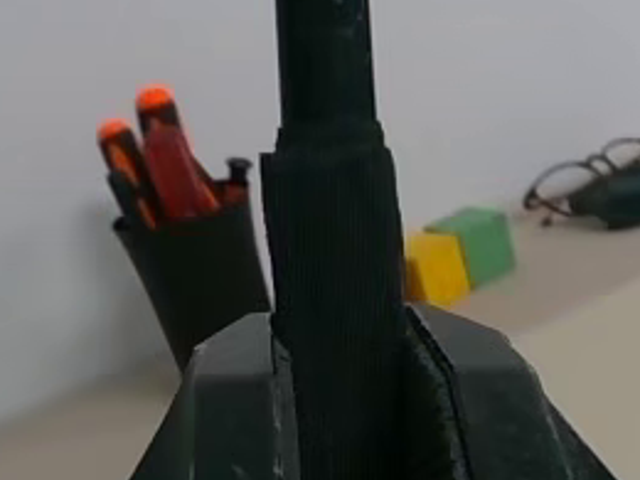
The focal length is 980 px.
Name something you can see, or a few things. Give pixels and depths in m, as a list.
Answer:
- marker (321,136): 0.090 m

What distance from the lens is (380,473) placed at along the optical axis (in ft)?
0.30

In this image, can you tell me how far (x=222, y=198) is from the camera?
559 mm

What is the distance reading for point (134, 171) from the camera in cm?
53.8

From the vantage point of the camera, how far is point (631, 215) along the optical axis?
2.172 feet

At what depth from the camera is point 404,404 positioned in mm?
91

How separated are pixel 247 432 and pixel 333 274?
21 mm

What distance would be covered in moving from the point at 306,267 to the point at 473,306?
0.52 m

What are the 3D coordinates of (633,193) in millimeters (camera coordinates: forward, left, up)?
(670, -209, 31)

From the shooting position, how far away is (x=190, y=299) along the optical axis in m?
0.55

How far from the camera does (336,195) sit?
0.09 metres

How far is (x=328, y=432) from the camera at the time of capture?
0.297 feet

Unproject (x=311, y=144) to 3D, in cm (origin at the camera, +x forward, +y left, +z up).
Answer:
(9.0, 0.1, 0.9)

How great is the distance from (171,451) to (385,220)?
0.03 meters

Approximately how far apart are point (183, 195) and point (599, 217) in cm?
29.5
